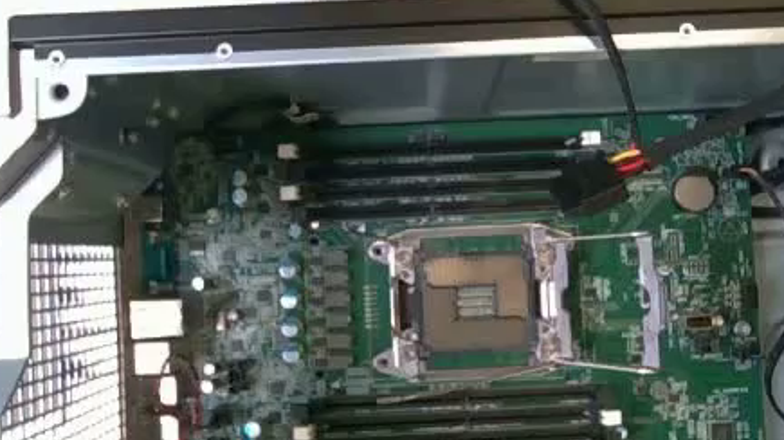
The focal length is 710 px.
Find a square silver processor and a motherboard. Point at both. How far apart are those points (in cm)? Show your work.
Square silver processor: at (480, 312), depth ≈ 36.0 cm
Motherboard: at (411, 325), depth ≈ 35.9 cm
Difference across the image ≈ 3.5 cm
Depth difference = 36.0 − 35.9 = 0.1 cm
Straight-line distance = √(difference across the image² + depth difference²) = √(3.5² + 0.1²) = 3.5 cm
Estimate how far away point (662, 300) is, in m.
0.305
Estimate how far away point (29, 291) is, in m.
0.226
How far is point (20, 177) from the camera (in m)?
0.224
